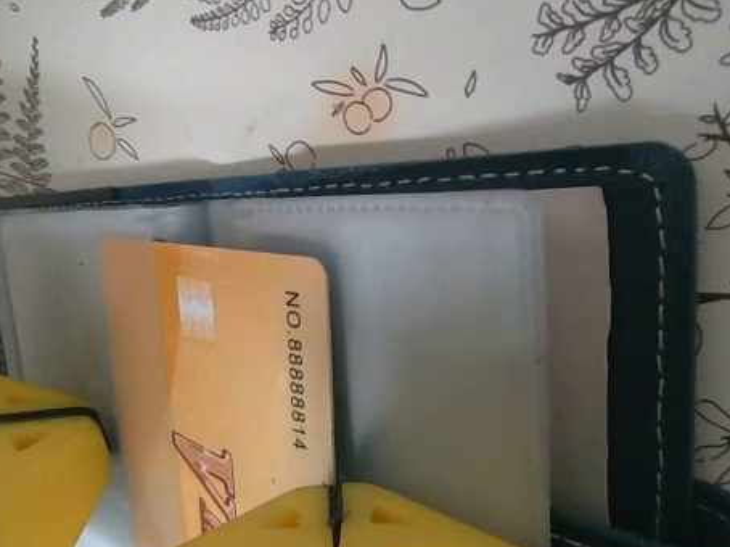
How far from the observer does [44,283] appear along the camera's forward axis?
13.3 cm

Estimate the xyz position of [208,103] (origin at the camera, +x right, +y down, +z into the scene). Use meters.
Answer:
(-0.028, -0.031, 0.112)

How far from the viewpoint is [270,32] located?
102 mm

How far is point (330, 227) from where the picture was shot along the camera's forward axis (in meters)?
0.09

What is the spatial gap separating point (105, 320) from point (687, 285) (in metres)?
0.10

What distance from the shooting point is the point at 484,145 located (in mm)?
87

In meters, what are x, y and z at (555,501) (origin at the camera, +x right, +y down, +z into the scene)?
(0.025, 0.031, 0.085)

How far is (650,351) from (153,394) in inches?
3.24

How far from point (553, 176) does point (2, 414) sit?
0.343ft

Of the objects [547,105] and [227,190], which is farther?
[227,190]

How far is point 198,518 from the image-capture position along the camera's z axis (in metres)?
0.11

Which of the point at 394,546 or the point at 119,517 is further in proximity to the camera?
the point at 119,517

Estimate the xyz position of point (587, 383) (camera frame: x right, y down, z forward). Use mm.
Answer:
(28, 14, 82)

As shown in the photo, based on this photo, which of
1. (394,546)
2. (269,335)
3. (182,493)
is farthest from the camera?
(182,493)

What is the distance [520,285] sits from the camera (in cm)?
7.5

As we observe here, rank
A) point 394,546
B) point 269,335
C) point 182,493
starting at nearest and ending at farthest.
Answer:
1. point 394,546
2. point 269,335
3. point 182,493

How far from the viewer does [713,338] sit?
7.7cm

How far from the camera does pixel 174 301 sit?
104mm

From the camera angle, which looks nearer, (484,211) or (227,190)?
(484,211)

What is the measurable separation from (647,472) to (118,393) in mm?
93

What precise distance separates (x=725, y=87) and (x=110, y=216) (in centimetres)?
9.8

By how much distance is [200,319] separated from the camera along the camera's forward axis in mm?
101

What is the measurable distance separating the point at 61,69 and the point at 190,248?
0.210 ft
